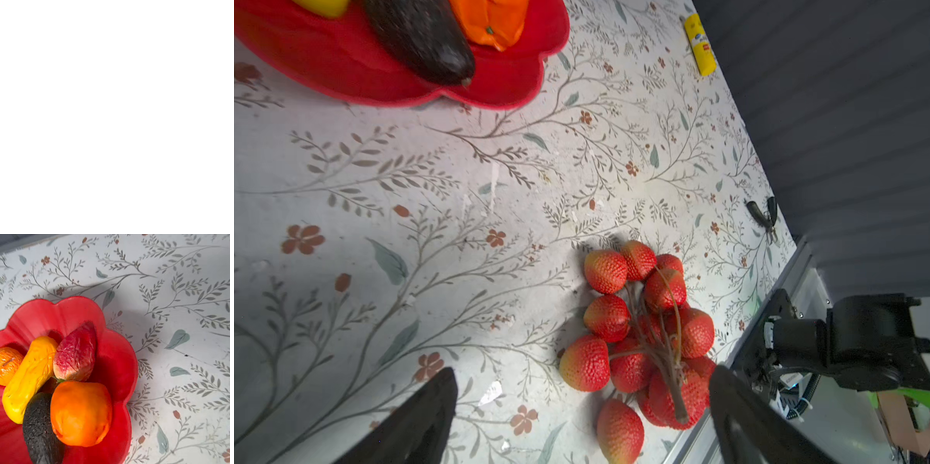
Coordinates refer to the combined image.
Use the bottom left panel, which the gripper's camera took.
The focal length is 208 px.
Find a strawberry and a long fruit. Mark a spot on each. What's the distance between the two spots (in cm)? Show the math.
Strawberry: pixel (76, 354), depth ≈ 25.3 cm
Long fruit: pixel (30, 380), depth ≈ 27.6 cm
Gap across the image ≈ 7.1 cm
Depth gap = 27.6 - 25.3 = 2.3 cm
Distance = √(gap across the image² + depth gap²) = √(7.1² + 2.3²) = 7.5 cm
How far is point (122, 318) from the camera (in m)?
0.301
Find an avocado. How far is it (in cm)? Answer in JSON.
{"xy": [40, 433], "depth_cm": 24.6}
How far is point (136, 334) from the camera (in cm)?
28.8
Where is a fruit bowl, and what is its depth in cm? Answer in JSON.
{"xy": [116, 365], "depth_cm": 25.4}
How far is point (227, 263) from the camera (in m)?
0.267
